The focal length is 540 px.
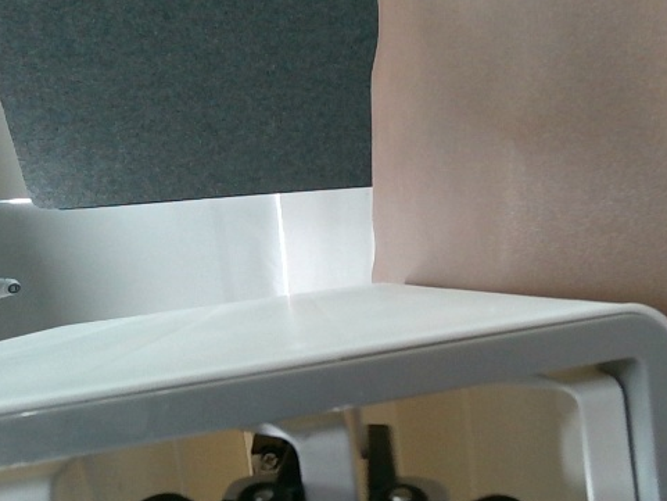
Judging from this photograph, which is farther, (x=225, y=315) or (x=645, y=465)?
(x=225, y=315)

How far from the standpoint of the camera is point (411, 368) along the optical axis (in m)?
0.120

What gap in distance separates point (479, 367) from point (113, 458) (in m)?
0.095

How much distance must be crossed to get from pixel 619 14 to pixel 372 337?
117 millimetres

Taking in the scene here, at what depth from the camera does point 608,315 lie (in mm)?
124

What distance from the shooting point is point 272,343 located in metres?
0.152

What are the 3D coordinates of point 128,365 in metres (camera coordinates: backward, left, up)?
(-0.150, 0.056, -0.032)

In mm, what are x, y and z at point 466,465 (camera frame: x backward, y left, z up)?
(-201, -51, -83)

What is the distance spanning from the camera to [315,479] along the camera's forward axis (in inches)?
4.75

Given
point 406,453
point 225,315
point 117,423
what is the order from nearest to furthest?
point 117,423, point 406,453, point 225,315

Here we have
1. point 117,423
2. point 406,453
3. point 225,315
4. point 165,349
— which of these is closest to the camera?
point 117,423

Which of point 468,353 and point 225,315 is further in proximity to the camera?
point 225,315

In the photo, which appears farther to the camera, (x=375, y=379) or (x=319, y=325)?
(x=319, y=325)

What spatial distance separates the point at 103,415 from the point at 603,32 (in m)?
0.170

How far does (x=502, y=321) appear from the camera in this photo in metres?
0.129

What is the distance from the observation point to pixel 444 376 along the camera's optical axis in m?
0.121

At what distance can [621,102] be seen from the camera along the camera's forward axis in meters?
0.153

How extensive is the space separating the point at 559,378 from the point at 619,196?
0.205 feet

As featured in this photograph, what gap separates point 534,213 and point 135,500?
0.564ft

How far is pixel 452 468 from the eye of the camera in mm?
207

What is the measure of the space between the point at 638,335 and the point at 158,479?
139 mm

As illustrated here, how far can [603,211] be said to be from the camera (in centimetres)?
16.6

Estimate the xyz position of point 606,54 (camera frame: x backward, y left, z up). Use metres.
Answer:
(-0.158, -0.083, 0.059)
